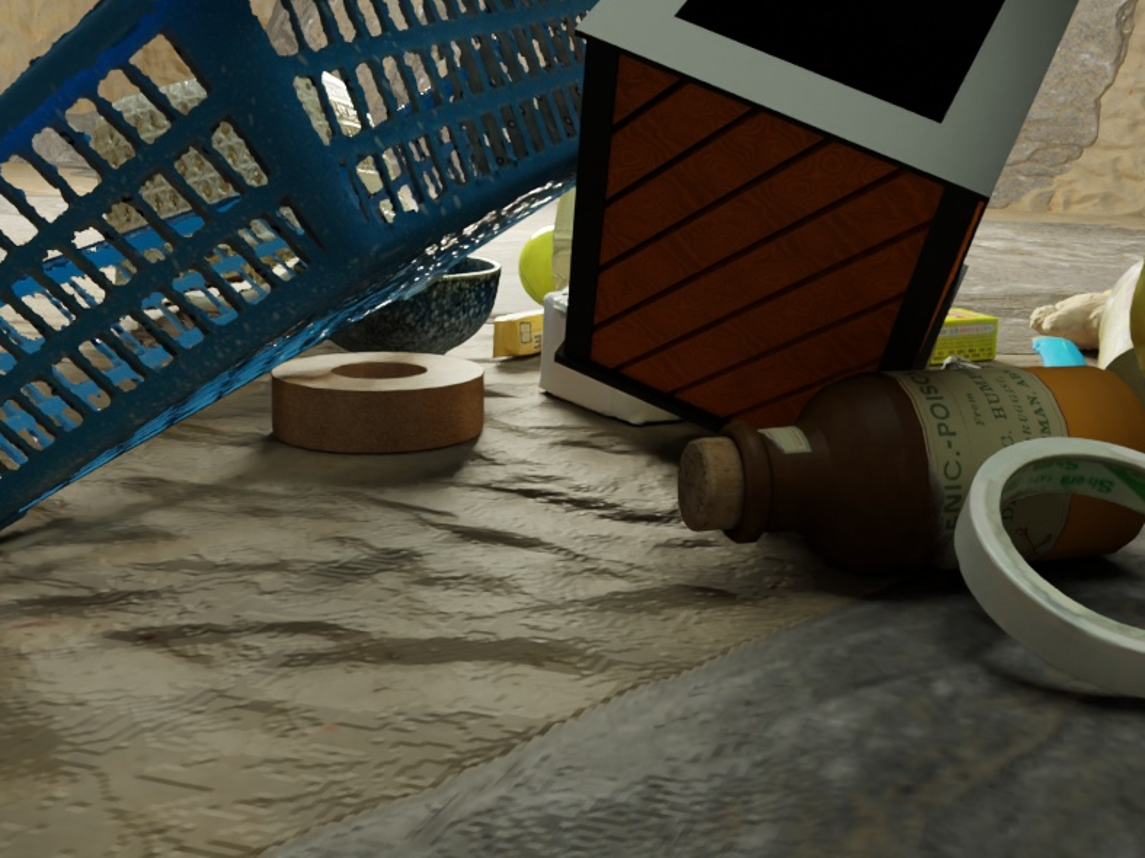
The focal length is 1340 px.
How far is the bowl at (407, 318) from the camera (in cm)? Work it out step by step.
Edges: (342, 351), (497, 264)
Actual size ≈ 10.1 cm
Size in pixels = √((497 - 342)² + (351 - 264)²) = 178 px
Distance = focal length · actual size / size in pixels = 1340 · 10.1 / 178 = 76.0 cm
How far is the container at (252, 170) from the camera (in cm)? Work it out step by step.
Edges: (110, 208), (415, 208)
Actual size ≈ 20.4 cm
Size in pixels = 415 - 110 = 305 px
Distance = focal length · actual size / size in pixels = 1340 · 20.4 / 305 = 89.6 cm
